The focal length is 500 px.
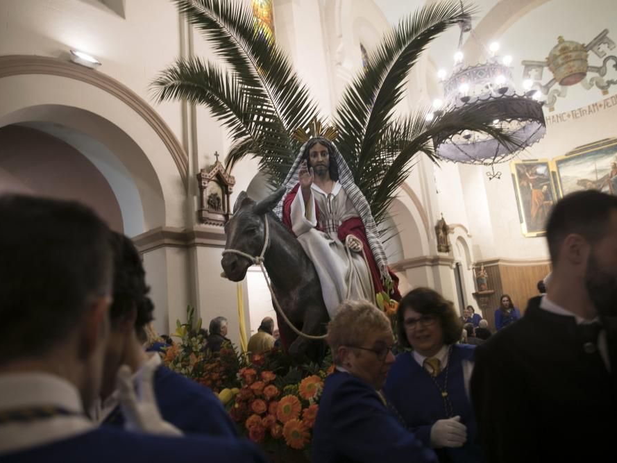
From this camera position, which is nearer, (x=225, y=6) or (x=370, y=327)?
(x=370, y=327)

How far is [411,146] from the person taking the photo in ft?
20.7

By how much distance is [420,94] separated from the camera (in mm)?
15752

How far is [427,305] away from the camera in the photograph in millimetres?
2518

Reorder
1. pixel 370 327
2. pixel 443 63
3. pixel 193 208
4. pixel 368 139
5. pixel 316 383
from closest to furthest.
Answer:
pixel 370 327 → pixel 316 383 → pixel 368 139 → pixel 193 208 → pixel 443 63

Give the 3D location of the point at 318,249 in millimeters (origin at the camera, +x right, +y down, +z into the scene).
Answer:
(82, 142, 3974)

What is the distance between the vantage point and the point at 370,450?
1749mm

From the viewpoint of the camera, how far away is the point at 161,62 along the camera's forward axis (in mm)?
7999

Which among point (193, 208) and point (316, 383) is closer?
point (316, 383)

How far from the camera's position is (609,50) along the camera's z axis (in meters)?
18.8

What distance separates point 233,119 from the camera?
21.0ft

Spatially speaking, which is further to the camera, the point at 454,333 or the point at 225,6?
the point at 225,6

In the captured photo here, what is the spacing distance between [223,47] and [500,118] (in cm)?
540

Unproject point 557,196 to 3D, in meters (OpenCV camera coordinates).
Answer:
(9.83, -1.40, 19.85)

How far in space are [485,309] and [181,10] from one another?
15007 millimetres

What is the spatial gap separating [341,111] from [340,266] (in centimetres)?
288

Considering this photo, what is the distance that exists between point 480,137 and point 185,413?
1631cm

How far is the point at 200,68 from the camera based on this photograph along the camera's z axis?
645cm

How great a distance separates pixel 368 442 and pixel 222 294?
6.22 meters

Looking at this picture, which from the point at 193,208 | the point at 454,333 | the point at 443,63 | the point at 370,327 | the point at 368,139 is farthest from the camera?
the point at 443,63

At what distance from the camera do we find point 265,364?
3.89m

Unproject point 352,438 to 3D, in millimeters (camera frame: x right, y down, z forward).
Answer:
(159, 741, 1806)

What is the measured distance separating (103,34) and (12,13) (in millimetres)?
1257
